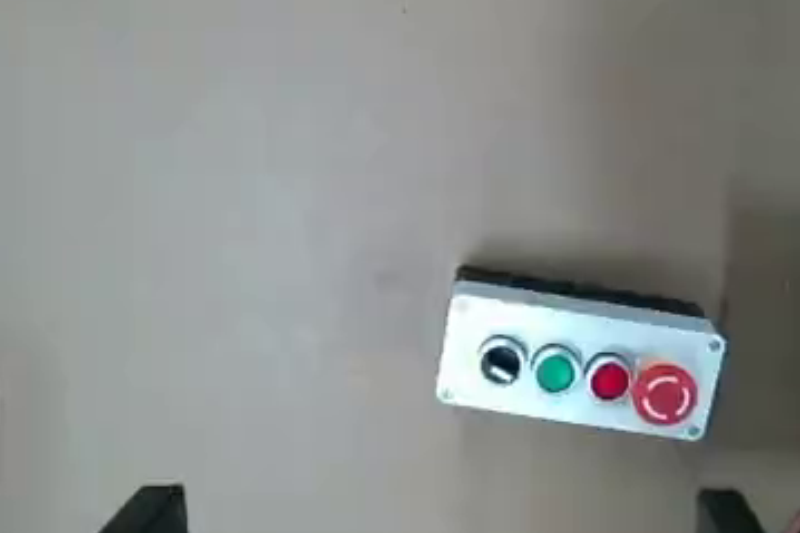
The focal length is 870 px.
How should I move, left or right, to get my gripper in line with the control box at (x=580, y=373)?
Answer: right
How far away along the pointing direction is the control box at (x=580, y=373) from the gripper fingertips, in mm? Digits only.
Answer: 361
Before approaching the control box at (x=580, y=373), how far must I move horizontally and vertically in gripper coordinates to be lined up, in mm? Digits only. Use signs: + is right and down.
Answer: 54, 87
